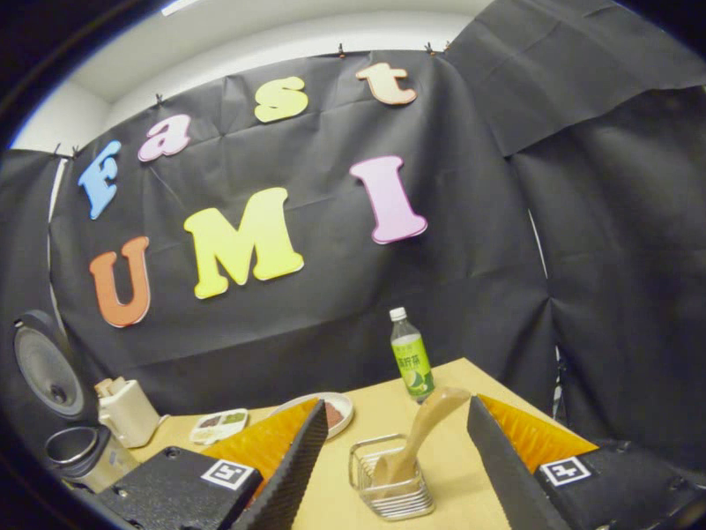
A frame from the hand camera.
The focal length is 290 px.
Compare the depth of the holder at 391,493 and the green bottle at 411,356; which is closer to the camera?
holder
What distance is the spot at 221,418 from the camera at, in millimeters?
569
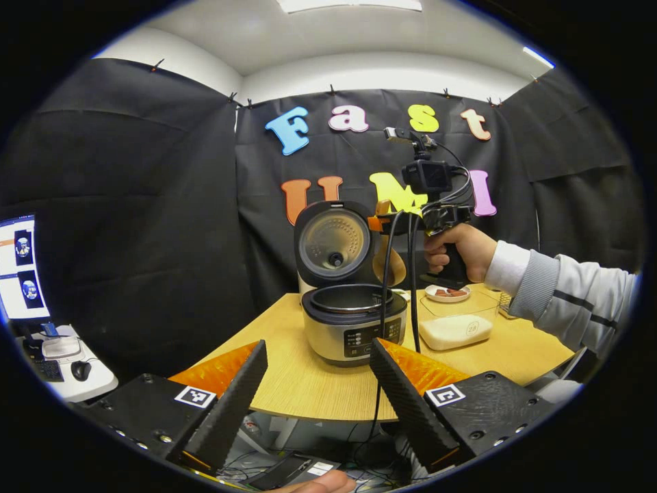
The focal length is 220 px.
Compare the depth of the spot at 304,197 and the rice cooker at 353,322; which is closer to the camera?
rice cooker at 353,322
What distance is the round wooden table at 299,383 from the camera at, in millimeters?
341
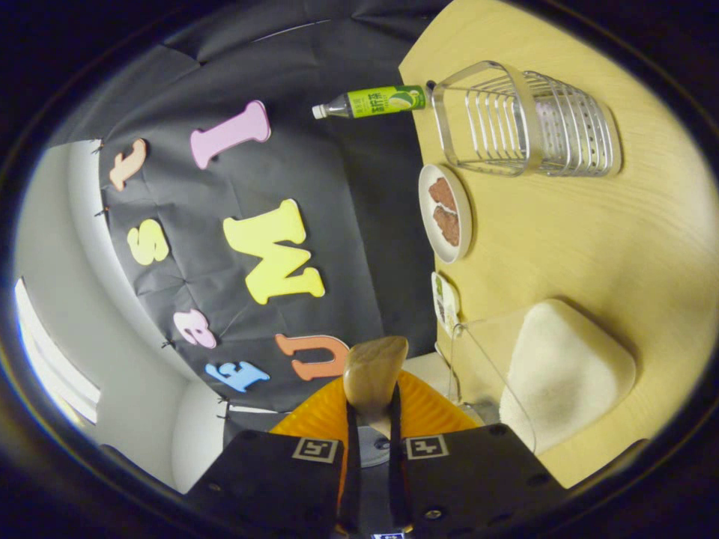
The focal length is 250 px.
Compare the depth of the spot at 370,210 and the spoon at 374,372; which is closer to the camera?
spoon at 374,372
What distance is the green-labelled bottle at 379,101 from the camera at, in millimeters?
299
